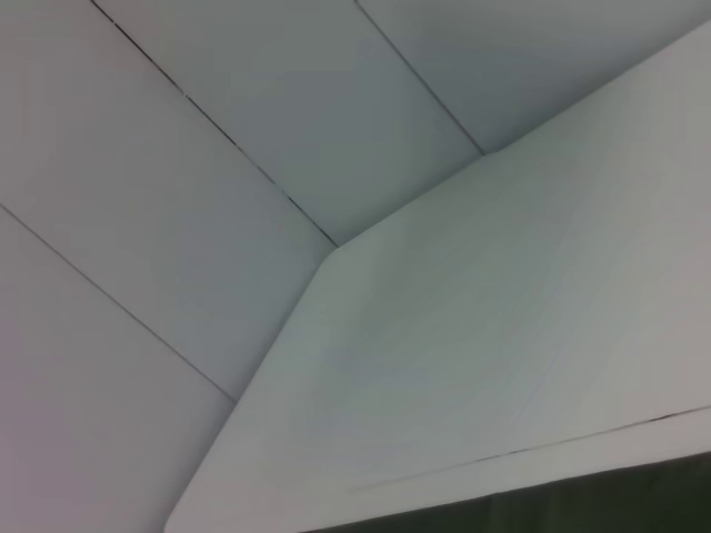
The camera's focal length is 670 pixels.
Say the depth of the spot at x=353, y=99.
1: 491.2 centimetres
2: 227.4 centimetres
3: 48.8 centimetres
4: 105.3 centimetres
4
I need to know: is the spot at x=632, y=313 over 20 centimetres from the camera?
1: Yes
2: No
1
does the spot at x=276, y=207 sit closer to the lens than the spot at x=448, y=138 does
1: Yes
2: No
2
